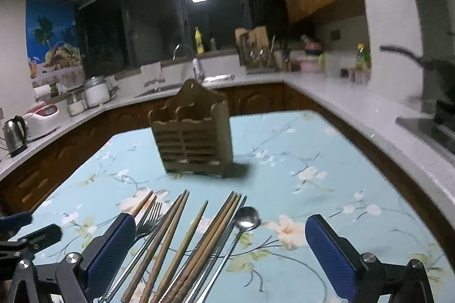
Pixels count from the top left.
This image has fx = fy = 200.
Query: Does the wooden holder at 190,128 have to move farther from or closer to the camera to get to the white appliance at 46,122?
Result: Farther.
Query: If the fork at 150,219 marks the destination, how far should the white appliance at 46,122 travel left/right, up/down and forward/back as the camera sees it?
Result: 103.2cm right, 32.3cm down, 65.7cm back.
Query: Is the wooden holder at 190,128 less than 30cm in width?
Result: Yes.
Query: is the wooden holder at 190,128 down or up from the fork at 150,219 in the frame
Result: Up.
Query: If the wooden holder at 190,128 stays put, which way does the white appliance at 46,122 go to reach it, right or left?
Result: Right.
